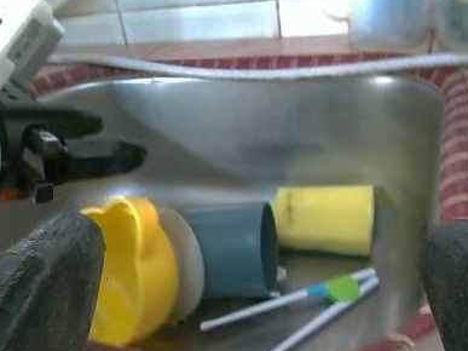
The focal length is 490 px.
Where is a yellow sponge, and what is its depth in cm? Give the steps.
Position in the image: (317, 218)
Endpoints: (324, 186), (324, 251)
Size in pixels = 251 - 186 = 65 px
Actual size: about 6.2 cm
Depth = focal length * actual size / size in pixels = 490 * 6.2 / 65 = 46.7 cm
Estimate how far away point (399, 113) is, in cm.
39.0
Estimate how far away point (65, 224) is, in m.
0.091
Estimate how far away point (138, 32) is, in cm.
55.7
